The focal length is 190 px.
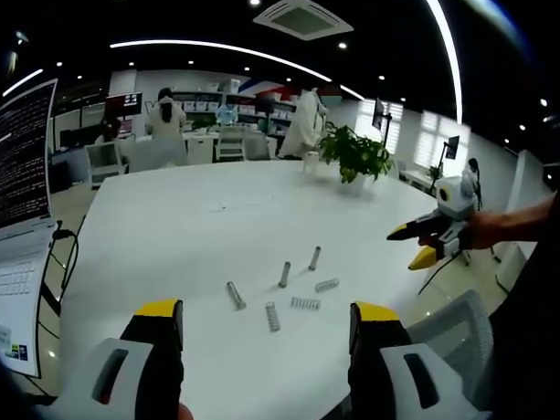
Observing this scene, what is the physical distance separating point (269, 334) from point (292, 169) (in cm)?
110.7

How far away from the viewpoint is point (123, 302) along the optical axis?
0.744 ft

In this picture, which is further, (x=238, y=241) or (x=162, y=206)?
(x=162, y=206)

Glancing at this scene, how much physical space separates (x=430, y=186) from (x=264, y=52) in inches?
168.55

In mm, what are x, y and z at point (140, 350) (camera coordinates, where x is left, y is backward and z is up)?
(52, -44, -53)

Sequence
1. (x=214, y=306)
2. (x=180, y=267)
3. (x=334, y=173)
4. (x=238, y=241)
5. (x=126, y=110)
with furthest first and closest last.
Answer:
(x=126, y=110), (x=334, y=173), (x=238, y=241), (x=180, y=267), (x=214, y=306)

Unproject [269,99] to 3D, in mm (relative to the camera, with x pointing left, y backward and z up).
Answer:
(218, -3840, 2502)

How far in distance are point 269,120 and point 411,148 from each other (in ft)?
12.870

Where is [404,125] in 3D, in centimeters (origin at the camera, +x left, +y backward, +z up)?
(-359.1, -433.0, 243.8)

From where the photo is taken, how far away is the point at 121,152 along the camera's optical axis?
1425mm

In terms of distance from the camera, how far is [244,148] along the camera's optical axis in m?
2.669

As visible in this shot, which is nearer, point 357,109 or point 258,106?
point 258,106

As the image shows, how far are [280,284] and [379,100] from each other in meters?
2.286

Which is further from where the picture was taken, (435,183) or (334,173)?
(435,183)

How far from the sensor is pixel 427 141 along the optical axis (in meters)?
3.833

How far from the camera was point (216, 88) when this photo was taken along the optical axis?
458.7cm

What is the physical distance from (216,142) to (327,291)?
9.953 feet

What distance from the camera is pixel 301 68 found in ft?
12.987

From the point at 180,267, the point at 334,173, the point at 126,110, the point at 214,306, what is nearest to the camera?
the point at 214,306

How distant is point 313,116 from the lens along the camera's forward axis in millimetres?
1478

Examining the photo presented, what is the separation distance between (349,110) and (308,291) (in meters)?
6.613

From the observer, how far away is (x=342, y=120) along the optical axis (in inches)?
227.47

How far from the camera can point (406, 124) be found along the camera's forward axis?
4.263 meters
